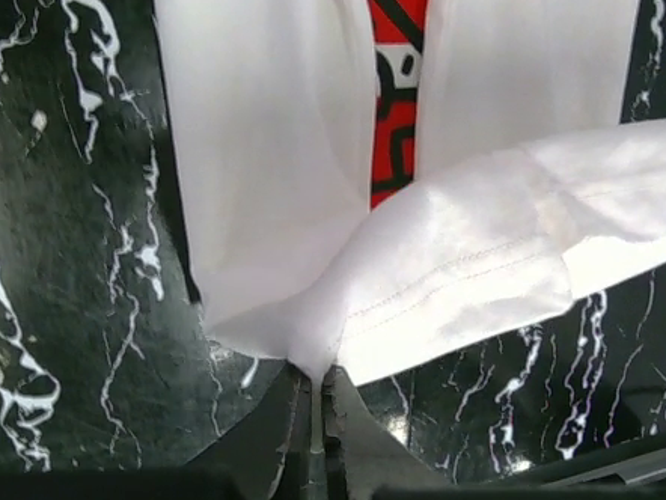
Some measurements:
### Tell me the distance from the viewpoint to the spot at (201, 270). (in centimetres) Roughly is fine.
The camera is 27 centimetres from the spot at (201, 270).

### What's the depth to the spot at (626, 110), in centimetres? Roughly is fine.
Roughly 34 centimetres.

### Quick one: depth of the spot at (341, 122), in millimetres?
The depth is 275 millimetres.

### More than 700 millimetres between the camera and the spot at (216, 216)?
no

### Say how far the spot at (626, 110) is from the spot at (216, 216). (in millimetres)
About 239 millimetres.

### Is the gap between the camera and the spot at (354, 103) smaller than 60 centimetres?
yes

